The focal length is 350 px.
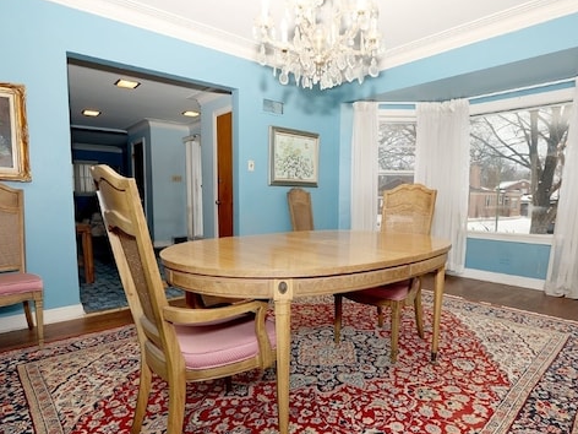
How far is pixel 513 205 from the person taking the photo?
13.0 ft

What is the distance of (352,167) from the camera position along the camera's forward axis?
4679mm

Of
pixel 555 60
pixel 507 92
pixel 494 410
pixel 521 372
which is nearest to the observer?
pixel 494 410

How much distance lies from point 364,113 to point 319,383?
360 centimetres

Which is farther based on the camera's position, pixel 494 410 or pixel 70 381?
pixel 70 381

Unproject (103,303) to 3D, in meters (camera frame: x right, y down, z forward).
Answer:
(-1.70, 0.80, 3.34)

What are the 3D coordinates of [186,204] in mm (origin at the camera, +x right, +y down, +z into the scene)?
(-1968, -237, 7059)

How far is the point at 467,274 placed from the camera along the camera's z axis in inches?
167

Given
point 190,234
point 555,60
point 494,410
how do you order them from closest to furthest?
point 494,410, point 555,60, point 190,234

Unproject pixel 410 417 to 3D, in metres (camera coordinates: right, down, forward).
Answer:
(0.55, 0.89, 1.50)

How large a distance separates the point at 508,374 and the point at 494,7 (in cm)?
284

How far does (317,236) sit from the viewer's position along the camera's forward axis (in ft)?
7.75

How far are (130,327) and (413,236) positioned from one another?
2157mm

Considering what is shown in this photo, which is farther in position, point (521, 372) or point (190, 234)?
point (190, 234)

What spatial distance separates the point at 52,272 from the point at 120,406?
5.42 ft

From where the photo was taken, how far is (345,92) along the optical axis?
446cm

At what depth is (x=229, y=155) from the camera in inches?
186

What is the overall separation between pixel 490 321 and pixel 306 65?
235 cm

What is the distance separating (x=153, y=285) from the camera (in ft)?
3.70

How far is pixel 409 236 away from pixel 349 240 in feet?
1.69

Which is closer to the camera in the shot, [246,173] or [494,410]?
[494,410]

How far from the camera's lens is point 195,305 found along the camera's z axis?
5.99ft

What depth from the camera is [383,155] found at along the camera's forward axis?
478cm
